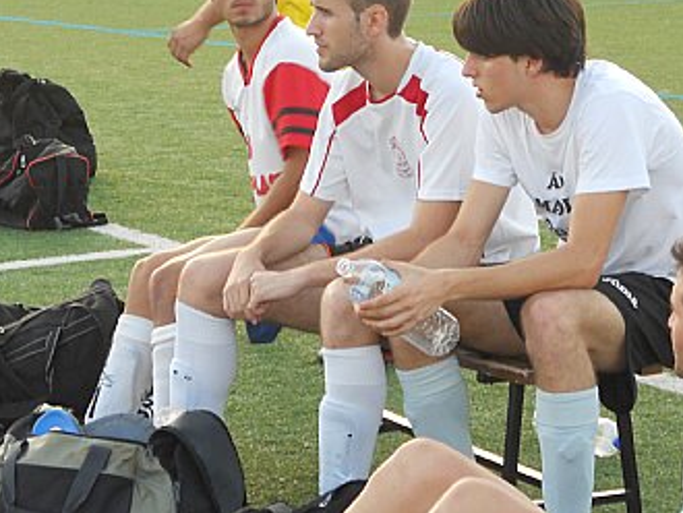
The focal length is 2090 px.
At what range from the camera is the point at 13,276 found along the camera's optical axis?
8.11m

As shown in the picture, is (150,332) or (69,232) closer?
(150,332)

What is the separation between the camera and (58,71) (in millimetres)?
15161

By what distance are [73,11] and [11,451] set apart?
15.7 m

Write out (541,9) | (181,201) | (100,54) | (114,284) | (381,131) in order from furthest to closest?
(100,54) → (181,201) → (114,284) → (381,131) → (541,9)

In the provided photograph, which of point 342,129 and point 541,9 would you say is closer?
point 541,9

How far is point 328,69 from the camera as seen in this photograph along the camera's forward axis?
520cm

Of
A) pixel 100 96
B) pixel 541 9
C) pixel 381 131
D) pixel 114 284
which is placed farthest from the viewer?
pixel 100 96

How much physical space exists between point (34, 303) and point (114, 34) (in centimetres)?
1047

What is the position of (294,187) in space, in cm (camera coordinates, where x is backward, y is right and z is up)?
(-591, -13, 20)

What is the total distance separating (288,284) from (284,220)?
35 centimetres

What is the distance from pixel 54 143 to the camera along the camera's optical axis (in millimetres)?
9340

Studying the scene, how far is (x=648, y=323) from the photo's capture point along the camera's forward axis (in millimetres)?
4658

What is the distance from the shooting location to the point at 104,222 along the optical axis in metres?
9.16

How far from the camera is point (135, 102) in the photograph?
13.3 m

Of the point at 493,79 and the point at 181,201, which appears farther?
the point at 181,201

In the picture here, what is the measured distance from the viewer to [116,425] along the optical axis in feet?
16.2

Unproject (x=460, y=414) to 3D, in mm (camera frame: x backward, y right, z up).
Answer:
(-4864, 277, -368)

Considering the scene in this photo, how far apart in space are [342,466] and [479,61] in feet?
3.34

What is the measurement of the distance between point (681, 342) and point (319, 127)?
203cm

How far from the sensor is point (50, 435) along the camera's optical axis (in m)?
4.84

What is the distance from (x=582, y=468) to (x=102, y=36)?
44.7ft

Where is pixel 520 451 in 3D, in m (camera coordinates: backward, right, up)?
(-5.73, 0.49, -0.54)
